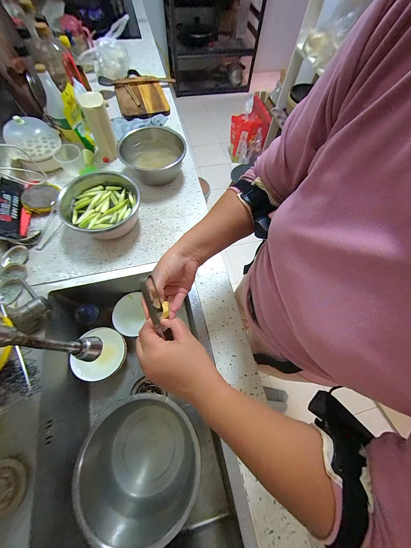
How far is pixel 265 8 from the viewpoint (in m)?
1.617

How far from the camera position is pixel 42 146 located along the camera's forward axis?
66.0cm

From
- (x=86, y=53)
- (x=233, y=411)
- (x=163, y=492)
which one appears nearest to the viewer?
(x=233, y=411)

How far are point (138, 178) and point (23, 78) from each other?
46.7 centimetres

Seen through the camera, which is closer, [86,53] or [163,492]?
[163,492]

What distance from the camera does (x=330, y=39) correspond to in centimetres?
101.0

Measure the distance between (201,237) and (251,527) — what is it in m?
0.532

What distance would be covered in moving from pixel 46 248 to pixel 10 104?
0.492 metres

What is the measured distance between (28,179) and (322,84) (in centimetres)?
82.5

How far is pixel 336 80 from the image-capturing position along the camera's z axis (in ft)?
0.566

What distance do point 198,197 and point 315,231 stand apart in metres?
0.519

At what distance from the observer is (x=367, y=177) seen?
166 millimetres

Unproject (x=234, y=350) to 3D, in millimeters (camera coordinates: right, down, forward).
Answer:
(70, 185, 473)

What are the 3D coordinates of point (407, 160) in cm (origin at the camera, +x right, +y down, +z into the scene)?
(14.9, -8.4, 14.3)

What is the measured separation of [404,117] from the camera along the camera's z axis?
14.2 cm

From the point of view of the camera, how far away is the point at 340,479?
0.185m

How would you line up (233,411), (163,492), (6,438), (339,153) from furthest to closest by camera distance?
(163,492) > (6,438) > (233,411) > (339,153)

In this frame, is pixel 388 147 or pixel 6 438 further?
pixel 6 438

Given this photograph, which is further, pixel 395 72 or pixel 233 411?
pixel 233 411

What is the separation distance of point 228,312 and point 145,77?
1.151 metres

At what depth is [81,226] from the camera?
0.533m

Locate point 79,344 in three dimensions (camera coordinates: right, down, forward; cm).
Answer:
(-20.2, 11.3, 31.3)

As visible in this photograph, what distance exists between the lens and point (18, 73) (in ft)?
2.029
